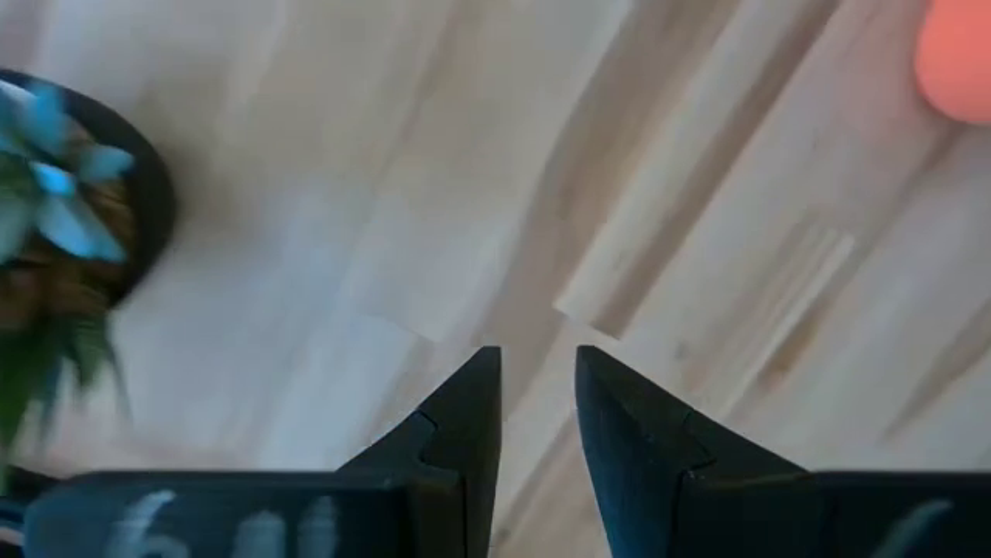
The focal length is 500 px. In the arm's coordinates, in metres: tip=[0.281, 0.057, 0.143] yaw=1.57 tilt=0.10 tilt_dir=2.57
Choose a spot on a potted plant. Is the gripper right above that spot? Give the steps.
Potted plant: pixel (84, 270)
Where the gripper would land: (503, 241)
Error right in the image ≈ -0.148 m
Error up in the image ≈ 0.009 m, ignoring height (the point only appears below the landing spot because of the viewpoint)
Image right, in the arm's axes = (cos(yaw), sin(yaw)) = (cos(1.57), sin(1.57)) = (0.001, 1.000)
Image up, in the arm's axes = (-sin(yaw), cos(yaw)) = (-1.000, 0.001)
Move = error right · image right + error up · image up = -0.148 · (0.001, 1.000) + 0.009 · (-1.000, 0.001) = (-0.009, -0.148) m
New position = tip + move = (0.281, 0.057) + (-0.009, -0.148) = (0.272, -0.091) m
Distance to move = √((-0.009)² + (-0.148)²) = 0.148 m
Lined up (within 0.02 m)? 0.148 ≥ 0.02, so no
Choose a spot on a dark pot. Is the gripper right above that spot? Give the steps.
Dark pot: pixel (146, 179)
Where the gripper would land: (503, 241)
Error right in the image ≈ -0.153 m
Error up in the image ≈ 0.036 m
Image right, in the arm's axes = (cos(yaw), sin(yaw)) = (cos(1.57), sin(1.57)) = (0.001, 1.000)
Image up, in the arm's axes = (-sin(yaw), cos(yaw)) = (-1.000, 0.001)
Move = error right · image right + error up · image up = -0.153 · (0.001, 1.000) + 0.036 · (-1.000, 0.001) = (-0.036, -0.153) m
New position = tip + move = (0.281, 0.057) + (-0.036, -0.153) = (0.245, -0.096) m
Distance to move = √((-0.036)² + (-0.153)²) = 0.157 m
Lined up (within 0.02 m)? 0.157 ≥ 0.02, so no
